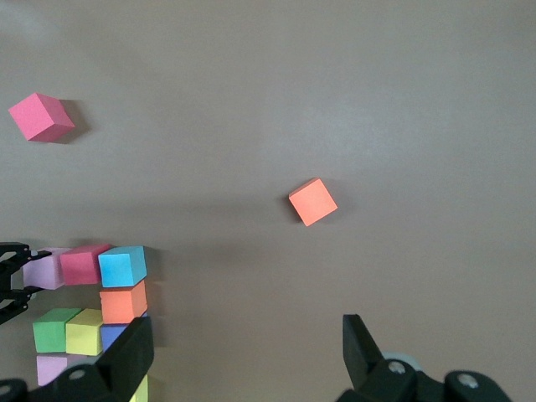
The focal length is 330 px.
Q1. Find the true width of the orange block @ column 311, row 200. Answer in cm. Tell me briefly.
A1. Just about 6.2 centimetres.

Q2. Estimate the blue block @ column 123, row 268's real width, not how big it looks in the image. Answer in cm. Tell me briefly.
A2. Somewhere near 7.6 centimetres.

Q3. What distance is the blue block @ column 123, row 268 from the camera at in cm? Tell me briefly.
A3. Close to 57.9 centimetres.

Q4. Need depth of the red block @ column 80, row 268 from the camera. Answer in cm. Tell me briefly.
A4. About 57.7 centimetres.

